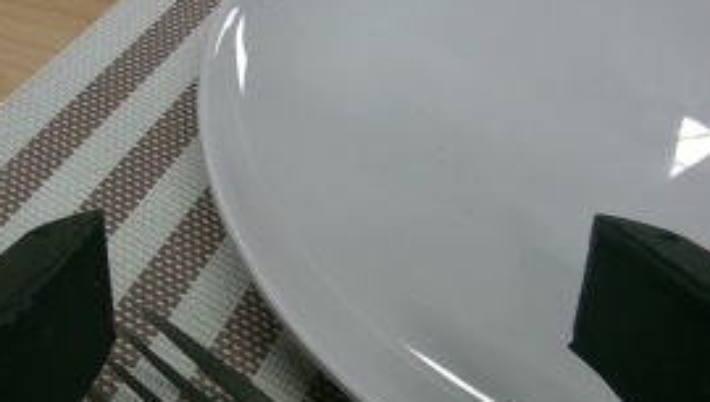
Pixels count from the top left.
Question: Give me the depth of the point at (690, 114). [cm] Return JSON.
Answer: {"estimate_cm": 18.1}

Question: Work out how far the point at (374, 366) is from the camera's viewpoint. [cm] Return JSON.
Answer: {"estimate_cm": 11.0}

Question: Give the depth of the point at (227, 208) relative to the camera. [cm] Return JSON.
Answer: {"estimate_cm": 11.6}

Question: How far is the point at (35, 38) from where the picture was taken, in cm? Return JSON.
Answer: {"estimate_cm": 15.5}

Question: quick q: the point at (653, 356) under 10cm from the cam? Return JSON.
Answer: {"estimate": true}

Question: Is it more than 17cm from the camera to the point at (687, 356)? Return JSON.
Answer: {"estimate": false}

